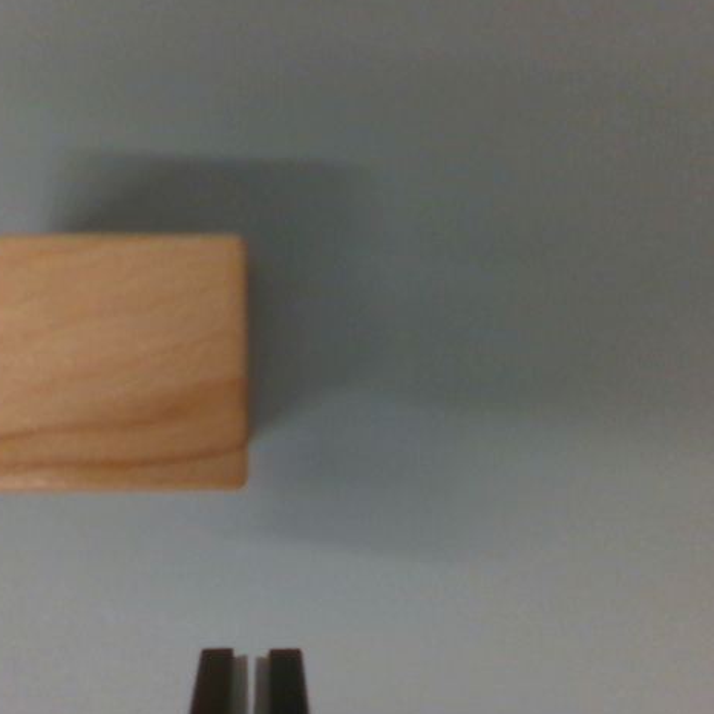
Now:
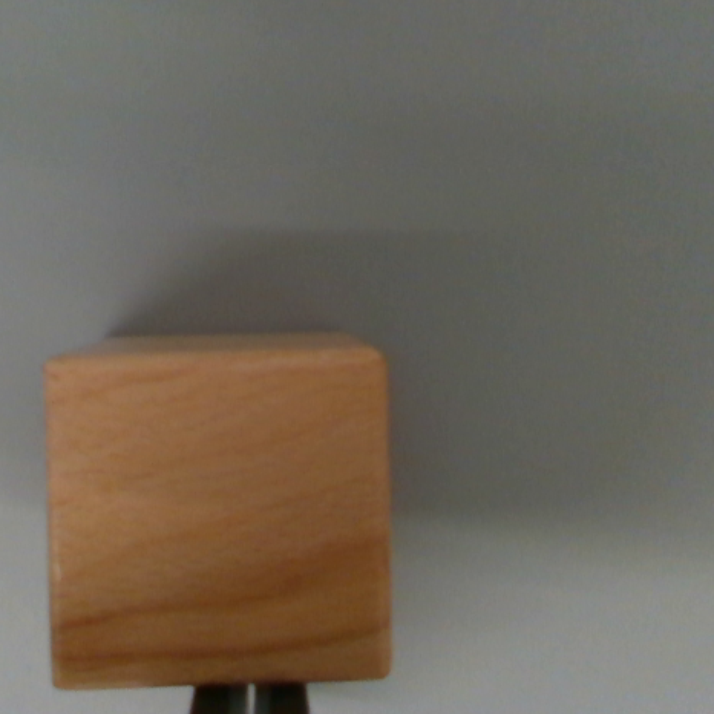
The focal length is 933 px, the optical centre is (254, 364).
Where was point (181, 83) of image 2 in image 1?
[88, 11]
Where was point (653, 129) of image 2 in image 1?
[462, 42]
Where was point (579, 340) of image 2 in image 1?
[410, 212]
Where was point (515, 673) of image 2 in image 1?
[368, 480]
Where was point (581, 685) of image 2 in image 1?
[421, 489]
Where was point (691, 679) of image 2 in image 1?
[509, 482]
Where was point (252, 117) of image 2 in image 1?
[145, 37]
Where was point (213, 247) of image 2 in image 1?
[118, 142]
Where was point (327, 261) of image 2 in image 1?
[209, 152]
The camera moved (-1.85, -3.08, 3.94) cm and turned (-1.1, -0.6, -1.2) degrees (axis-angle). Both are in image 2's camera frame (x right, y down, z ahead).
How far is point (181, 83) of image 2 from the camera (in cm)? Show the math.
Match in image 1: (88, 11)
Lens distortion: small
Corrected for the turn = (88, 11) rotated by (1.1, 0.6, 1.2) degrees = (105, -12)
Shift in y = -12 − 83 = -95 px
Pixels from centre = -12 − 364 = -376 px
Depth = (focal length × move down − pixels from centre × move ahead) / shift = (933 × (-3.08) − (-376) × 3.94) / (-95) = (-2873.64 − (-1481.44)) / (-95) = -1392.2 / (-95) = 14.7 cm
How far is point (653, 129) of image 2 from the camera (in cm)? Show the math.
Match in image 1: (462, 42)
Lens distortion: small
Corrected for the turn = (462, 42) rotated by (1.1, 0.6, 1.2) degrees = (481, 26)
Shift in x = 481 − 653 = -172 px
Pixels from centre = 481 − 254 = 227 px
Depth = (focal length × move right − pixels from centre × move ahead) / shift = (933 × (-1.85) − 227 × 3.94) / (-172) = (-1726.05 − 894.38) / (-172) = -2620.43 / (-172) = 15.2 cm
